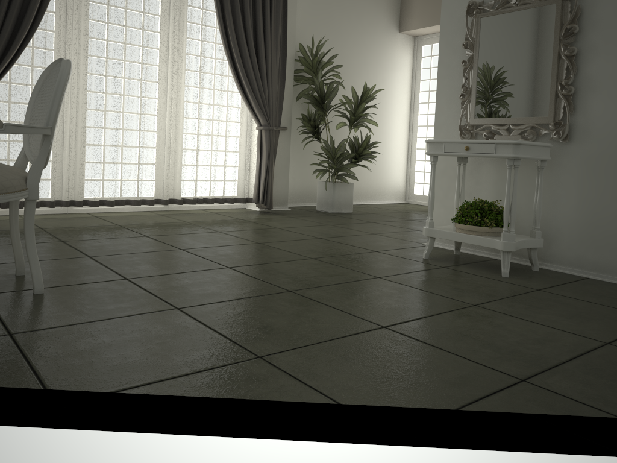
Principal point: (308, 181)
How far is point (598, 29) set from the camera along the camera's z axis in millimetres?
3220

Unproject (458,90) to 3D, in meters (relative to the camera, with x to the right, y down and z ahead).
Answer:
(1.13, -0.68, 4.00)

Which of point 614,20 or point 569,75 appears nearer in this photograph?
point 614,20

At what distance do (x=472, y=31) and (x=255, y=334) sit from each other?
287 cm

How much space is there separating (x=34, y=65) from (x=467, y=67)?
11.6ft

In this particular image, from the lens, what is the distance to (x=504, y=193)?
370 centimetres

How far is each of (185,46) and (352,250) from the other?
2.83 meters

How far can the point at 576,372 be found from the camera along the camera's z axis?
1724mm

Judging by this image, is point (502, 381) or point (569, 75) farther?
point (569, 75)

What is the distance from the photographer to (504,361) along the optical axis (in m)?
1.80

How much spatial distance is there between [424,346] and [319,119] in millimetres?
4590

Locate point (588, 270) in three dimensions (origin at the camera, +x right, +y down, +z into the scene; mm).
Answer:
(1714, 546, 3257)

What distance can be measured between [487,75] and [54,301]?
119 inches

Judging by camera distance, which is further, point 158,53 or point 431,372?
point 158,53

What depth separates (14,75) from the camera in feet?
14.5

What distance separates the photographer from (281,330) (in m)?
2.00

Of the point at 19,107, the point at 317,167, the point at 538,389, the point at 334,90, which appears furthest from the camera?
the point at 317,167

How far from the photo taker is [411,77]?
8.00 metres

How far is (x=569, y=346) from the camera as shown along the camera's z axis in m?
1.98

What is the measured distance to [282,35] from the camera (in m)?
5.91

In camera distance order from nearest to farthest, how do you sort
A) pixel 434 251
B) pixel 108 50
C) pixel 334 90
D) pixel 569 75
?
1. pixel 569 75
2. pixel 434 251
3. pixel 108 50
4. pixel 334 90

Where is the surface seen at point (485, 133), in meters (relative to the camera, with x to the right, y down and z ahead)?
(1.24, -0.33, 3.73)

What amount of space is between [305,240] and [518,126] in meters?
1.75
